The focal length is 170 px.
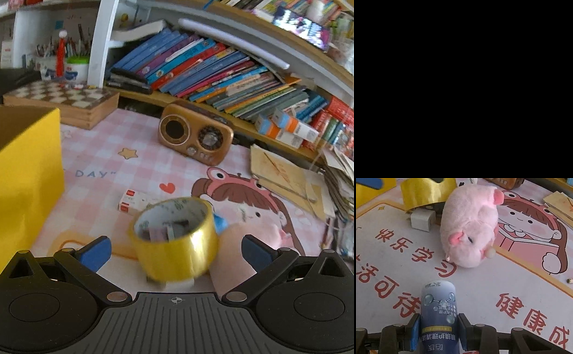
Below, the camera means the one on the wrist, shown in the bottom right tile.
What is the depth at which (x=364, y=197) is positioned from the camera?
29.2 centimetres

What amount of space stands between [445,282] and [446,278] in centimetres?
6.4

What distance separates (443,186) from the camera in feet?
0.717

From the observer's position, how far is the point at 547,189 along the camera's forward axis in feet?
1.554

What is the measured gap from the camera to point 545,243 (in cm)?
26.7

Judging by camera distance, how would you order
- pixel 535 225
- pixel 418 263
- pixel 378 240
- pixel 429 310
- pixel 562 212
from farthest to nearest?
pixel 562 212, pixel 535 225, pixel 378 240, pixel 418 263, pixel 429 310

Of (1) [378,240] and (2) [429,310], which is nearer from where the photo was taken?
(2) [429,310]

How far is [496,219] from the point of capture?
19.6cm

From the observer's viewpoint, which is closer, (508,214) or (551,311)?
(551,311)

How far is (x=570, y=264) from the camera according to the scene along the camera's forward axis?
244 millimetres

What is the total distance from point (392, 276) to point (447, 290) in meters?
0.096

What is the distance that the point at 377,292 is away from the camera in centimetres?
17.7

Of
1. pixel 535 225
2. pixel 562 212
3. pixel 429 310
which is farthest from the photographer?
pixel 562 212

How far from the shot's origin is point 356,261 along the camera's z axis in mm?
203

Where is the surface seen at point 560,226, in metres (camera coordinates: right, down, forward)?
(0.202, -0.085, 0.315)

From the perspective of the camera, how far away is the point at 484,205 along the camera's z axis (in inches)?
7.52

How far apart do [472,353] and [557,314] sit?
0.114 metres

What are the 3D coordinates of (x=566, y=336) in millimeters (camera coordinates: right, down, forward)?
(123, 78, 167)

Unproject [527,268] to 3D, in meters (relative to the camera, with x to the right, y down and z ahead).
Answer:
(0.087, 0.002, 0.226)

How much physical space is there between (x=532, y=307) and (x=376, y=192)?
0.358m

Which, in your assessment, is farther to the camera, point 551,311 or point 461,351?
point 551,311

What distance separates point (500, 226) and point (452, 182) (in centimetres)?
10.6

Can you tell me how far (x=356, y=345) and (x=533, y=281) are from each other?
0.673 feet
